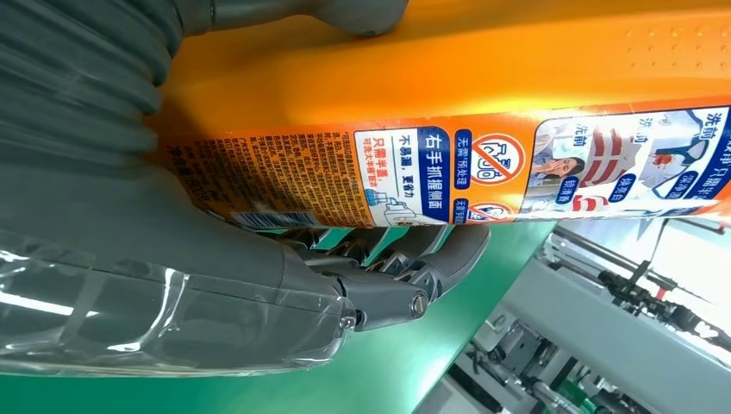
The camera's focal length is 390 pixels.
Would you say the spot at (352, 78) lies more than 7.7cm from where the camera is? Answer: Yes
In this photo, does the spot at (347, 97) lie less than 7.2cm from the point the shot was taken from? Answer: No
